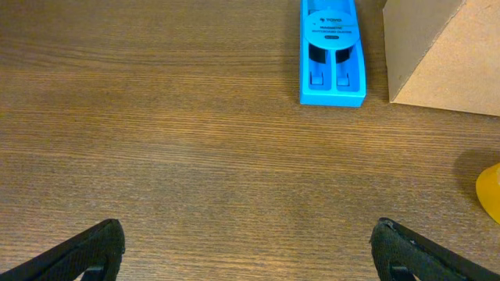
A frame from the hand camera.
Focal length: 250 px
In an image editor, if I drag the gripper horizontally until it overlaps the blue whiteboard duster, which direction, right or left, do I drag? right
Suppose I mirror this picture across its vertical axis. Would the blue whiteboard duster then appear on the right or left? left
